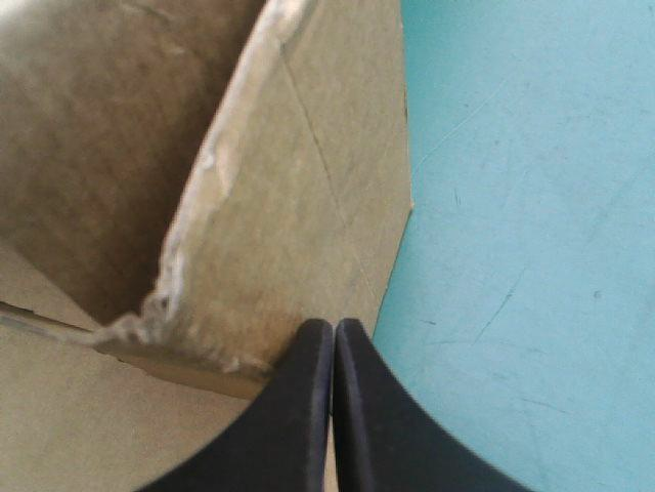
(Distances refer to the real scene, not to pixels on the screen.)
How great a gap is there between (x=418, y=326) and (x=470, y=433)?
4.8 cm

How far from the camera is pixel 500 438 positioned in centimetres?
20.8

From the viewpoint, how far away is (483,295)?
23.3cm

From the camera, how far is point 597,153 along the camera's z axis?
0.253 meters

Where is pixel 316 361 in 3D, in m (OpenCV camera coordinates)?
(-0.002, 0.026, 0.096)

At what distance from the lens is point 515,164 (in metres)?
0.257

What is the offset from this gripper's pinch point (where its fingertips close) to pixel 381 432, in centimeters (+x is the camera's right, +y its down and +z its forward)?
(0.7, -0.2, -4.8)

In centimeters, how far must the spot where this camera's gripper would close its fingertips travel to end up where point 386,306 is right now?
11.8

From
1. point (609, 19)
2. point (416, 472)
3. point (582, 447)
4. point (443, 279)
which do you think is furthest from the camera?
point (609, 19)

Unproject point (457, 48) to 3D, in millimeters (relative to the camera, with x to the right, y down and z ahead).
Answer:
(76, -99, 292)

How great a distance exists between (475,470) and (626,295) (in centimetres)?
19.6

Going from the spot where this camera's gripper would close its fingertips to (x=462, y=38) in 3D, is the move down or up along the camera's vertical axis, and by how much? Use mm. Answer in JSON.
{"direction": "up", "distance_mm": 138}

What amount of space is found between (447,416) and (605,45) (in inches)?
8.40

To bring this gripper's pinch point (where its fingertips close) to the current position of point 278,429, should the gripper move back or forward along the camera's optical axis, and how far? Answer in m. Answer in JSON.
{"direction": "back", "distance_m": 0.048}

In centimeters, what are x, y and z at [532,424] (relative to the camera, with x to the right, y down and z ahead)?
(8.5, 8.3, 20.9)

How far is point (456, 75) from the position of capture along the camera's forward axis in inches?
11.20

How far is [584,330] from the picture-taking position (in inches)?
8.69

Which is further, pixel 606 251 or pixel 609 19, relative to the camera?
pixel 609 19

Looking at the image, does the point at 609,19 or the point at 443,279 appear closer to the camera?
the point at 443,279

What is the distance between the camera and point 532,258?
0.776 feet

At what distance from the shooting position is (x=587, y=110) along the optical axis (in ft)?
0.863

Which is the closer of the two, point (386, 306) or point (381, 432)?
point (381, 432)

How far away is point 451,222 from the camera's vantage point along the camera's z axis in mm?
250

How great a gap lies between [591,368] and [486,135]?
12.2cm

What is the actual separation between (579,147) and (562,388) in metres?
0.119

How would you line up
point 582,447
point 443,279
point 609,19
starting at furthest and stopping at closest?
point 609,19
point 443,279
point 582,447

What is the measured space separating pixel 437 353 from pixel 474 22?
7.60 inches
